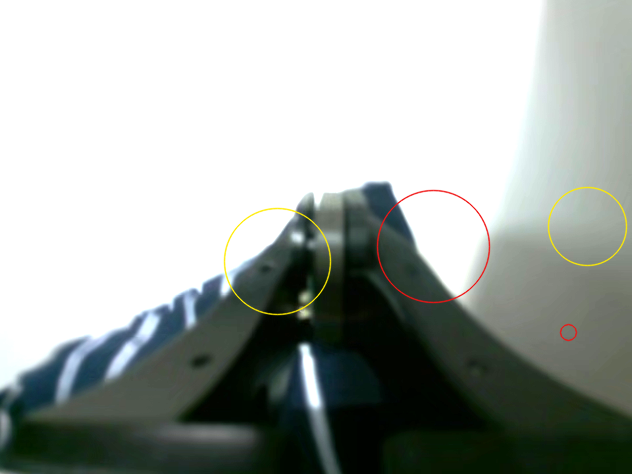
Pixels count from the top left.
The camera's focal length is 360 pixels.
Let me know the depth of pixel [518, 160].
Approximately 5.5 inches.
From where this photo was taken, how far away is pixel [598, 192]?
Roughly 4.9 inches from the viewpoint.
